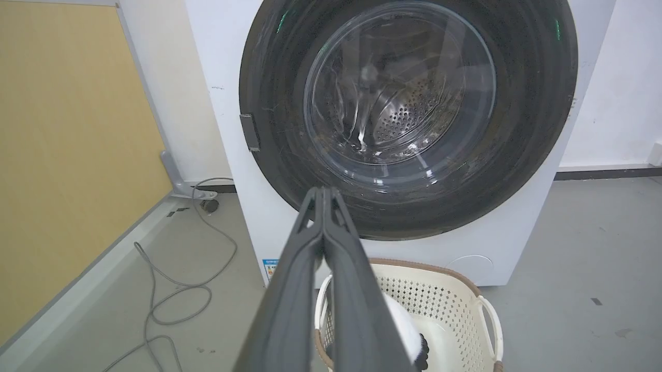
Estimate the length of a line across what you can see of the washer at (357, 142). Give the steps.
True size ≈ 60.1 cm
Edges: (223, 142), (566, 142)
Apparent size = 566 - 223 = 343 px
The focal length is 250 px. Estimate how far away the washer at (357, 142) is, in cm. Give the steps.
Depth = focal length * true size / apparent size = 250 * 60.1 / 343 = 43.8 cm
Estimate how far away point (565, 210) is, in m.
0.872
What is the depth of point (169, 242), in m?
0.920
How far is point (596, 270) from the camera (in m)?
0.653
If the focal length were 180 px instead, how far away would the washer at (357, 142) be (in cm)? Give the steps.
Depth = focal length * true size / apparent size = 180 * 60.1 / 343 = 31.5 cm
